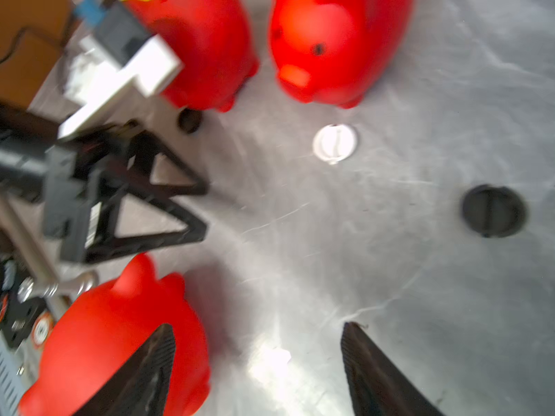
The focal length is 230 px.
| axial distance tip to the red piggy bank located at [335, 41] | 12.1 cm. |
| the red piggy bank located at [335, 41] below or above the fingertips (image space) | Above. |
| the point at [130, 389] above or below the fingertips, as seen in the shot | Below. |
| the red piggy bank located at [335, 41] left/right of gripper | Right. |
